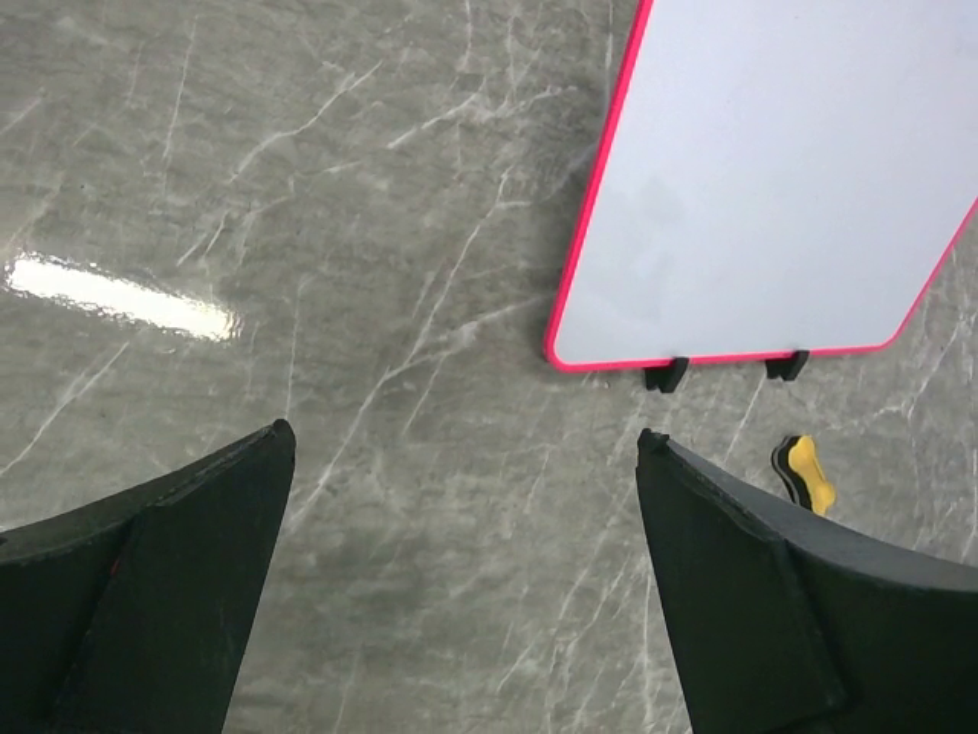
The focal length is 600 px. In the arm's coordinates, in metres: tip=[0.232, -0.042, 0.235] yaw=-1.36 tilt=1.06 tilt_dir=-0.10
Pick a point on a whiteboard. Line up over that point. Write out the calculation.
Whiteboard: pixel (783, 190)
Where the gripper would land: (293, 435)
Offset right in the picture: about 0.297 m
Offset up in the picture: about 0.170 m
Picture right, in the arm's axes = (cos(yaw), sin(yaw)) = (cos(-1.36), sin(-1.36)) = (0.209, -0.978)
Picture up, in the arm's axes = (-sin(yaw), cos(yaw)) = (0.978, 0.209)
Move = offset right * picture right + offset up * picture up = 0.297 * (0.209, -0.978) + 0.170 * (0.978, 0.209) = (0.228, -0.255) m
Target = tip + move = (0.232, -0.042) + (0.228, -0.255) = (0.460, -0.297) m
Length of the move = sqrt(0.228^2 + (-0.255)^2) = 0.342 m
Lined up already (within 0.02 m)? 0.342 >= 0.02, so no
